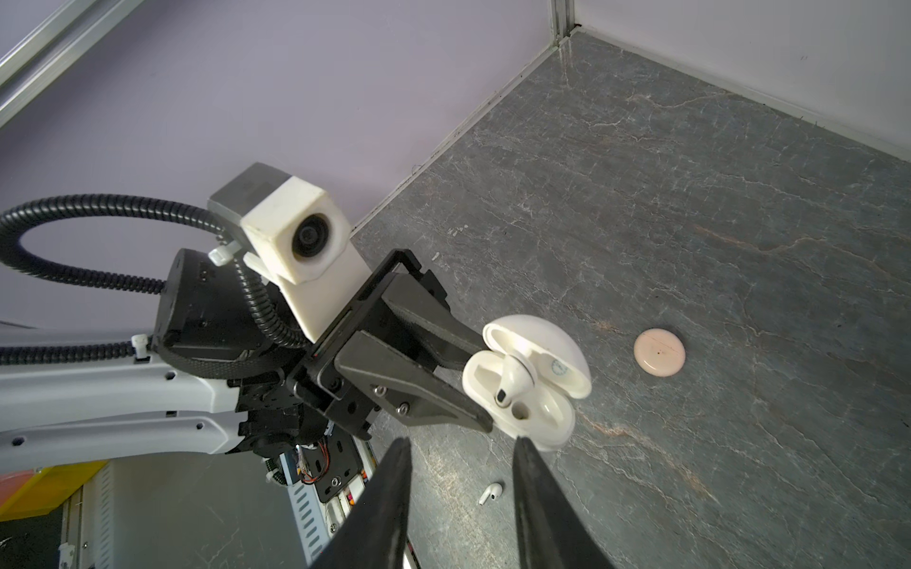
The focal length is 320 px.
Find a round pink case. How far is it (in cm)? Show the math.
Position in the image: (659, 351)
Edge pixels: (649, 373), (669, 332)
Size in pixels = sqrt((669 - 649)^2 + (373 - 332)^2) = 46 px
Physical size: about 4.9 cm
Depth = focal length * physical size / size in pixels = 320 * 4.9 / 46 = 34.1 cm
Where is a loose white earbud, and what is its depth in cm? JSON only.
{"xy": [491, 492], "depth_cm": 36.6}
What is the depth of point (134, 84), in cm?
37.1
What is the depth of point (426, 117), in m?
0.605
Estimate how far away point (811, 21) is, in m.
0.375
